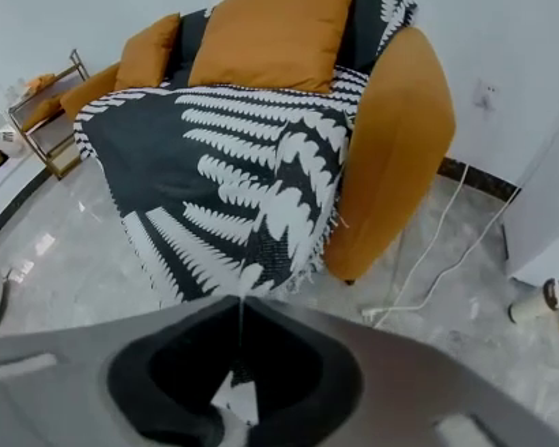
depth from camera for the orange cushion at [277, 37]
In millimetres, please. The orange cushion at [277, 37] sits about 402 millimetres away.
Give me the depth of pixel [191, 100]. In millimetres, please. Its depth is about 521 millimetres.
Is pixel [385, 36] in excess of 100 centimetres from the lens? No
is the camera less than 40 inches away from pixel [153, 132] Yes
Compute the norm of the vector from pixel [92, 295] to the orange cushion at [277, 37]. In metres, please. Roughly 1.055 metres in a straight line.
